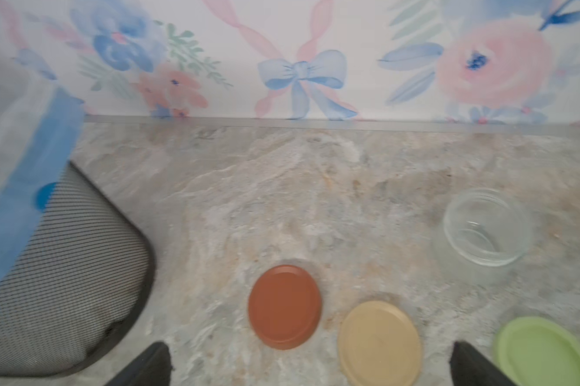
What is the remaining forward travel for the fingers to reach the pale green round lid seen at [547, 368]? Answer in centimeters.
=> 11.1 centimeters
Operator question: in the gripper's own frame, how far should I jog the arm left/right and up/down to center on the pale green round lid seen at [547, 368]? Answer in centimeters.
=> right by 21.3 centimeters and down by 16.8 centimeters
